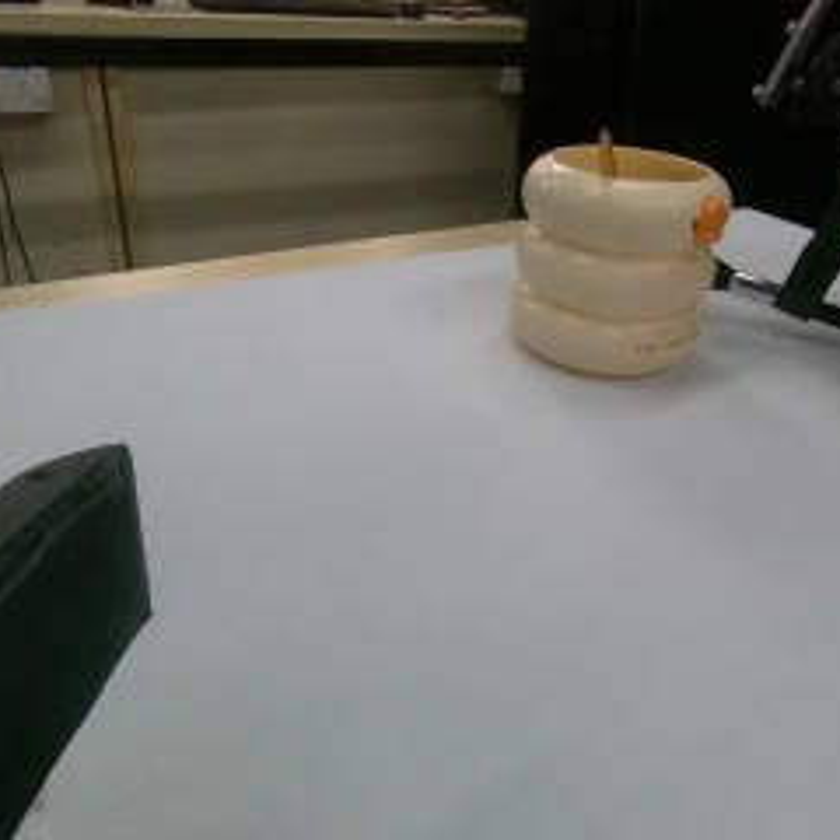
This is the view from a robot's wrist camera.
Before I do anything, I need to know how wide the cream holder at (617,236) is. 9.6 cm.
